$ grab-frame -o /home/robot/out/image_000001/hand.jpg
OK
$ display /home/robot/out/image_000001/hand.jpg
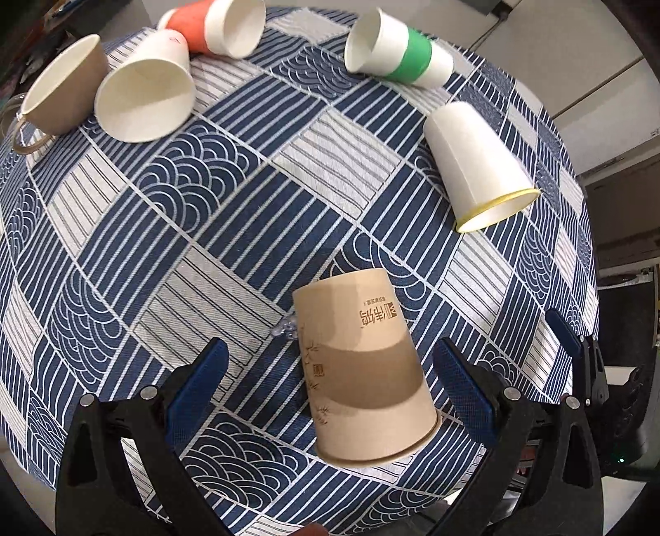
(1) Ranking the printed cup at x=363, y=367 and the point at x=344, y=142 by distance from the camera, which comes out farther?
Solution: the point at x=344, y=142
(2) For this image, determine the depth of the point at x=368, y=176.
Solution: 177 millimetres
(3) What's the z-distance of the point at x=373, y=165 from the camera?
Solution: 179 millimetres
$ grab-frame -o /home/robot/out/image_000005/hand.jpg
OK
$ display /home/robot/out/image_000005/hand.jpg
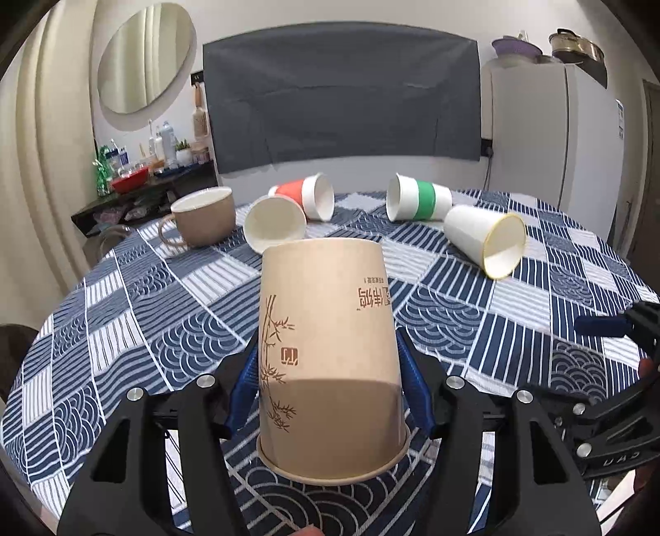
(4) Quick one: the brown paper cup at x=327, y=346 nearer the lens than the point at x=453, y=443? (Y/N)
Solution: N
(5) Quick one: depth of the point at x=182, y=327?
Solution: 208 millimetres
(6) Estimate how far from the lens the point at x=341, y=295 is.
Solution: 83 millimetres
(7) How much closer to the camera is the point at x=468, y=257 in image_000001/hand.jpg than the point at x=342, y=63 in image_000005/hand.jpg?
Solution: 545 millimetres
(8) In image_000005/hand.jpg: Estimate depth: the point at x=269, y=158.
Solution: 935 millimetres
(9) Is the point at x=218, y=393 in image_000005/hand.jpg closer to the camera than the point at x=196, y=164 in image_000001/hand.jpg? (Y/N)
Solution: Y
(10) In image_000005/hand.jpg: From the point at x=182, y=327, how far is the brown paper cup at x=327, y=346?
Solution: 192 millimetres
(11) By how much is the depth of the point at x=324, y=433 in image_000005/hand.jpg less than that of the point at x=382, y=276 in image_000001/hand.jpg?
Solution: 43 millimetres
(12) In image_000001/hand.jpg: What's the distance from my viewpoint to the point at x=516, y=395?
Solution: 61 millimetres
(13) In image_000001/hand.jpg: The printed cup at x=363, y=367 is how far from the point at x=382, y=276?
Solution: 42 millimetres
